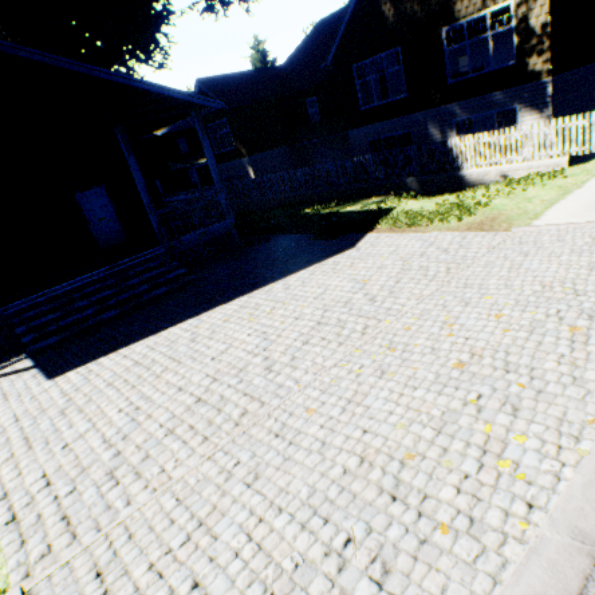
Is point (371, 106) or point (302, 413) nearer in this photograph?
point (302, 413)

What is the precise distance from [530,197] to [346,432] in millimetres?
9742

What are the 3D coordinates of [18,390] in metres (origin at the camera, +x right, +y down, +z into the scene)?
(-5.46, 1.84, 8.34)

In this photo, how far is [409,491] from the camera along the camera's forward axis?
361 cm

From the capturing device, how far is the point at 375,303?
7.68m

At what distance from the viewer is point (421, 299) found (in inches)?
287

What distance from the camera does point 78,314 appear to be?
11101 mm

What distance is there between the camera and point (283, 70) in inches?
1375

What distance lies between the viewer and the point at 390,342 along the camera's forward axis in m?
6.19

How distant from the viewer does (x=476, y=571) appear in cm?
286

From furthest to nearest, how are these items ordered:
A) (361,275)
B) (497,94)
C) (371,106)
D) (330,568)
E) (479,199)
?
(371,106) → (497,94) → (479,199) → (361,275) → (330,568)

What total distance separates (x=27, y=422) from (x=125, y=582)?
14.8 feet

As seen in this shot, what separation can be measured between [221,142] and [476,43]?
789 inches

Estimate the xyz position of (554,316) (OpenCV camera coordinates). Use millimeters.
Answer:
(3353, 269, 5563)

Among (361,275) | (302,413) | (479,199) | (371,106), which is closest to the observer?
(302,413)

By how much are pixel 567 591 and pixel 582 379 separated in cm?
235

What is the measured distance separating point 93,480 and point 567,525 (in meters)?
4.88

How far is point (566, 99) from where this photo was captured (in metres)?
17.3

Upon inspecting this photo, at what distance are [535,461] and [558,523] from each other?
23.8 inches

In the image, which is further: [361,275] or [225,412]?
[361,275]

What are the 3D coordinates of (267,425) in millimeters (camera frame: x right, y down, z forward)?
(-365, 1566, 5123)

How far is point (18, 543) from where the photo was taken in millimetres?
4371

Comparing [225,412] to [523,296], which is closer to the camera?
[225,412]
